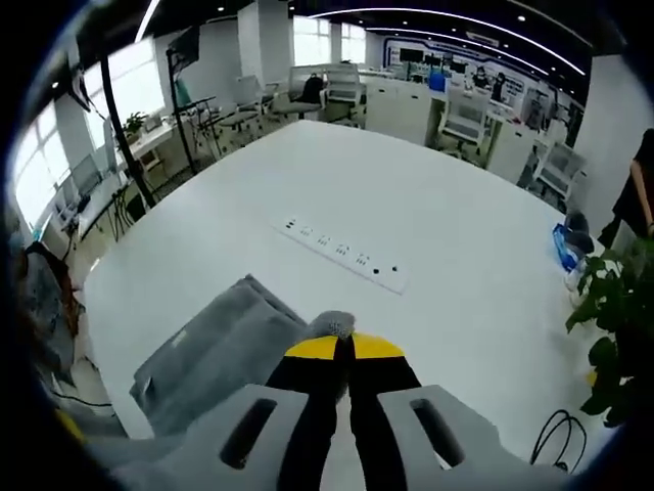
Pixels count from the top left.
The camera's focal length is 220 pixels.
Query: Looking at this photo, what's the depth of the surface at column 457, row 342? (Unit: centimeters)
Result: about 27.3 cm
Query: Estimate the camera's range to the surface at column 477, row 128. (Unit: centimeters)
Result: about 169.4 cm
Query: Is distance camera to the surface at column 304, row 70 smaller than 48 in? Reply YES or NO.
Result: NO
